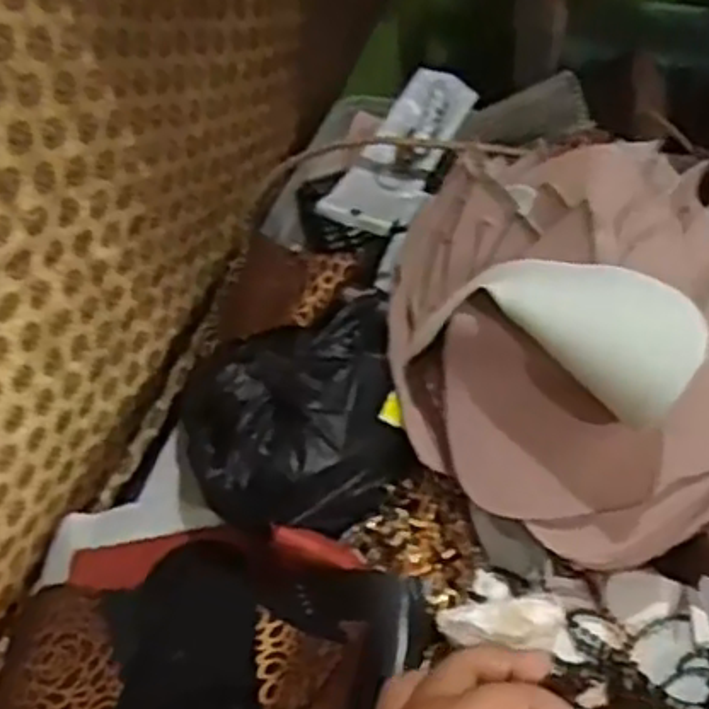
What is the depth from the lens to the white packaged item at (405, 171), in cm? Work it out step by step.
Opposite edges: (459, 78), (347, 228)
True size across the line of sight ≈ 12.9 cm
Apparent size = sqrt((459 - 347)^2 + (228 - 78)^2) = 187 px
Focal length ≈ 960 px
Depth = focal length * true size / apparent size = 960 * 12.9 / 187 = 66.2 cm
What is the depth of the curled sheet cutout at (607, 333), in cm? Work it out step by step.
Opposite edges: (498, 264), (665, 416)
True size across the line of sight ≈ 10.7 cm
Apparent size = sqrt((665 - 498)^2 + (416 - 264)^2) = 226 px
Depth = focal length * true size / apparent size = 960 * 10.7 / 226 = 45.5 cm
